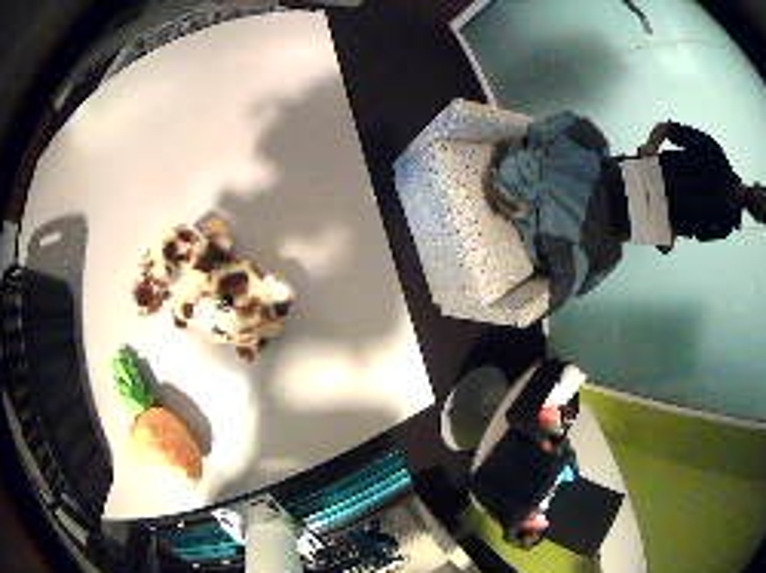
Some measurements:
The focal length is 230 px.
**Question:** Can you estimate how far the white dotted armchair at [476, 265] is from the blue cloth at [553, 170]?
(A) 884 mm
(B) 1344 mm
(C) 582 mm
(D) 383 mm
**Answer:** (C) 582 mm

